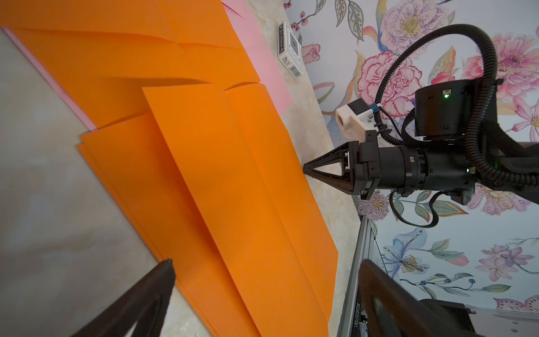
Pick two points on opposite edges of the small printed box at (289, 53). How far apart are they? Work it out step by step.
Physical span ≈ 10.2 cm
Endpoints: (286, 23), (292, 75)
Apparent span = sqrt((292 - 286)^2 + (75 - 23)^2) = 52 px
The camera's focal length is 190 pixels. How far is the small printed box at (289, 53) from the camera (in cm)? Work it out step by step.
Distance from the camera = focal length * physical span / apparent span = 190 * 10.2 / 52 = 37.3 cm
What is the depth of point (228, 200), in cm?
16.7
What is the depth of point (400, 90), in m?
0.46
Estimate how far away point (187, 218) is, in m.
0.14
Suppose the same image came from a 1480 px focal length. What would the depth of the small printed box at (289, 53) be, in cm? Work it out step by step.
Distance from the camera = focal length * physical span / apparent span = 1480 * 10.2 / 52 = 290.3 cm
